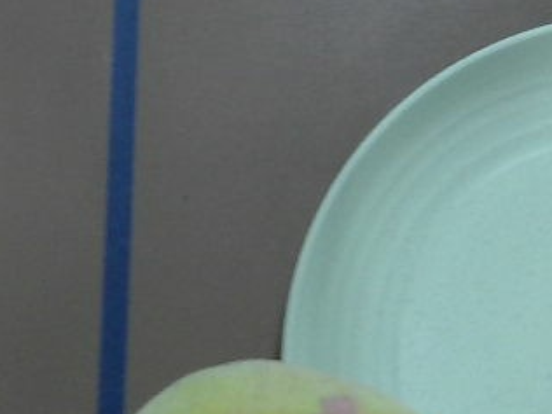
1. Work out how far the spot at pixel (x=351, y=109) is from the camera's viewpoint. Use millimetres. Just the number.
296
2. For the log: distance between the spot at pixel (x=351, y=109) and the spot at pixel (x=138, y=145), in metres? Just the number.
0.08
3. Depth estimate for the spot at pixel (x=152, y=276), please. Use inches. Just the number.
12
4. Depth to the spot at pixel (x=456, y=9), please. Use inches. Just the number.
12
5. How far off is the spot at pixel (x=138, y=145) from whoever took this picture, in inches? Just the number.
12
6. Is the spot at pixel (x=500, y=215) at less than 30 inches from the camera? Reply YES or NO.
YES
